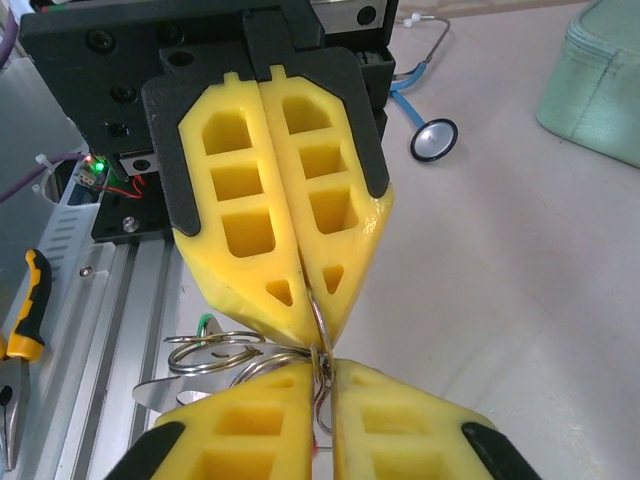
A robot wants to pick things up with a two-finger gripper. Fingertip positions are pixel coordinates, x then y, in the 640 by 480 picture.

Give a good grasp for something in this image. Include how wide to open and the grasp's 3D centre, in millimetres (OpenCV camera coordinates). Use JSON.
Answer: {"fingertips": [[400, 134], [469, 154]], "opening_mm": 69, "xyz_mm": [110, -90, 371]}

